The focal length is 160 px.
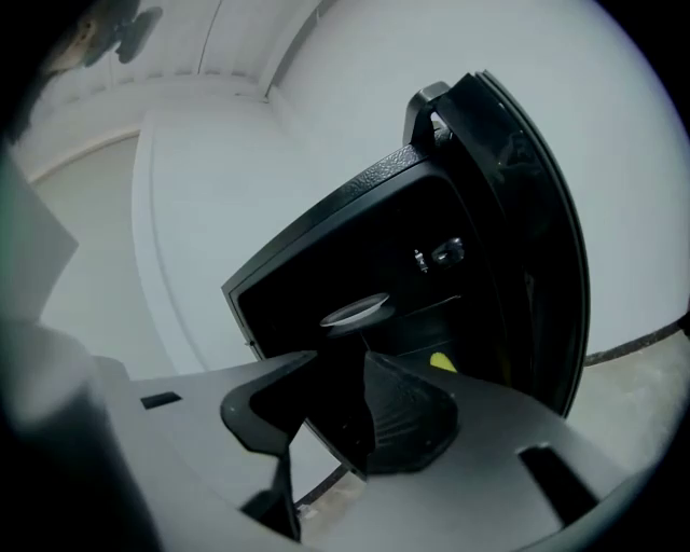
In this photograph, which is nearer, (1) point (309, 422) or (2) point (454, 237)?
(2) point (454, 237)

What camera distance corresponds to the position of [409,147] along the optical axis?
0.381 feet

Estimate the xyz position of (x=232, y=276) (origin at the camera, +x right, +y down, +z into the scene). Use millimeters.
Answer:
(-184, 4, 231)

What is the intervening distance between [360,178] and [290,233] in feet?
0.307

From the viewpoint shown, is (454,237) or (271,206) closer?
(454,237)

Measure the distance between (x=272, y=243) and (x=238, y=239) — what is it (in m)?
0.606

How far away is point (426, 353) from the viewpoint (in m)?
0.439

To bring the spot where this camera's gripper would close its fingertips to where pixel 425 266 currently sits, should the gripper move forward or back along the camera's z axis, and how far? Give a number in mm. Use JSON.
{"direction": "forward", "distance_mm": 76}

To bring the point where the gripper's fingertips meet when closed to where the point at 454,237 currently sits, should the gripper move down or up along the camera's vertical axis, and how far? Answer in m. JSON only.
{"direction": "up", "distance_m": 0.090}

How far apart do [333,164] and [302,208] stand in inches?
12.85

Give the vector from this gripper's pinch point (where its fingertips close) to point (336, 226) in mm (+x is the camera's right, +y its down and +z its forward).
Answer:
(-2, -99, 49)

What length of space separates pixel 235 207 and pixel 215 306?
464 millimetres

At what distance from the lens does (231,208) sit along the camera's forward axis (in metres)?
0.645

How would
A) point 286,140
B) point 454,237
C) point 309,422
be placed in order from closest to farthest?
1. point 454,237
2. point 309,422
3. point 286,140

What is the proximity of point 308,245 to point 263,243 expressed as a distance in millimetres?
642

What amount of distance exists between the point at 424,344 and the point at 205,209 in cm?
101.2

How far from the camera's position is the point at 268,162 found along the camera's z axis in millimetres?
826

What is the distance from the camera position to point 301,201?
2.903 feet

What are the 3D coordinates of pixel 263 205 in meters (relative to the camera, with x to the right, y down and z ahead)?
(-0.423, -0.350, 0.745)

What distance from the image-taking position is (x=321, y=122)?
0.796 meters

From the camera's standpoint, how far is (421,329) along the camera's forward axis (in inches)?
17.33

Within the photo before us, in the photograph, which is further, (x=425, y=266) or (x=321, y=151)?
(x=321, y=151)

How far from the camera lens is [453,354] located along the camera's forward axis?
40.2 centimetres

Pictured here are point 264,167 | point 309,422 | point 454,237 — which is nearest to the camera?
point 454,237

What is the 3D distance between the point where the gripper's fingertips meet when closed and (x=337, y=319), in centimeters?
24.7

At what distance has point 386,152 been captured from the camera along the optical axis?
66.2 centimetres

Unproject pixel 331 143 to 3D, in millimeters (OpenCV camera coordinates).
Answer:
(-89, -770, 815)
